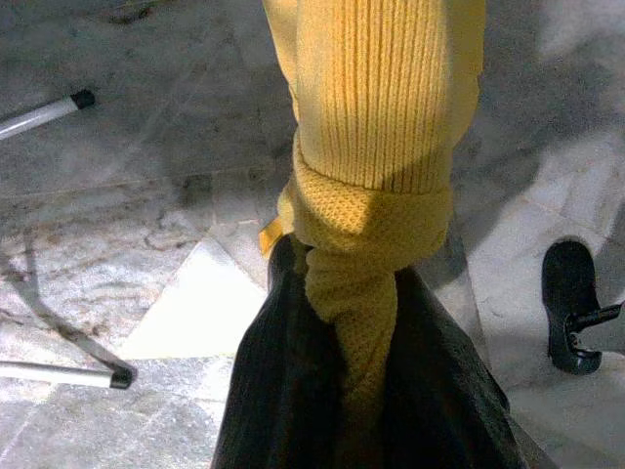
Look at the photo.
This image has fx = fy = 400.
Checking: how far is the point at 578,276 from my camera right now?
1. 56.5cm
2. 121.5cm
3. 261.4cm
1
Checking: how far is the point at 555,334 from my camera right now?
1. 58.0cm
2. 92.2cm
1
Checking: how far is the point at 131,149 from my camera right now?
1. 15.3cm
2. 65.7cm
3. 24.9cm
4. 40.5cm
2
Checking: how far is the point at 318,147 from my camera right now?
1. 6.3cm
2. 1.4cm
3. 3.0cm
1
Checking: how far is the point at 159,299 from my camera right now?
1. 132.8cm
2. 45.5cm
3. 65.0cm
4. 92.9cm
3
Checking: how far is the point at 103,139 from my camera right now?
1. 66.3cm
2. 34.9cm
1
